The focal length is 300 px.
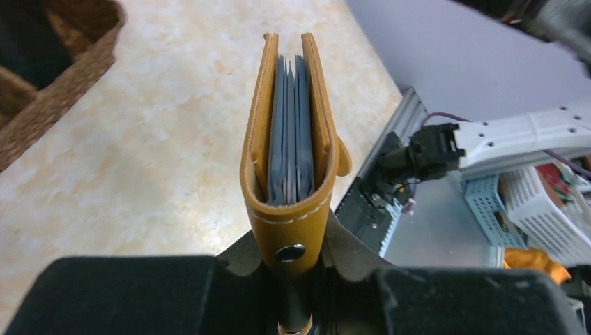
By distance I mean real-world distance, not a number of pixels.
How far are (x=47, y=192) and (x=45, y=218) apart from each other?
0.022 m

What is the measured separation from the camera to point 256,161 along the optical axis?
0.065 m

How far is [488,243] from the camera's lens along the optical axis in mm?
869

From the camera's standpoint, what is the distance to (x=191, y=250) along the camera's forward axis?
325mm

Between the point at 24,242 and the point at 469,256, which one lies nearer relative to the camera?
the point at 24,242

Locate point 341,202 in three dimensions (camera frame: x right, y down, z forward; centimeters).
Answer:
(6.9, 5.9, 50.7)

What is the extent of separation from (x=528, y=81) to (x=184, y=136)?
2.394ft

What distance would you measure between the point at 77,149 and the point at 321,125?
0.982ft

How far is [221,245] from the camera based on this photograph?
35.0cm

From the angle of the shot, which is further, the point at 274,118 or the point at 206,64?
the point at 206,64

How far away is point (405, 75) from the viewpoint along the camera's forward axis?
787 mm

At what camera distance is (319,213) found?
0.061m

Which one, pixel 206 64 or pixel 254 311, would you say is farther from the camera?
pixel 206 64

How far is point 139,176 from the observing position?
310mm

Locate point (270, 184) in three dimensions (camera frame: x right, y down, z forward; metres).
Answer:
(-0.007, 0.004, 0.066)

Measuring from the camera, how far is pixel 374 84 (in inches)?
26.88

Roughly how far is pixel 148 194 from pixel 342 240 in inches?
10.77

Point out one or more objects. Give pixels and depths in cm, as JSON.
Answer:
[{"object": "card holder", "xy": [288, 213], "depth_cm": 5.6}]
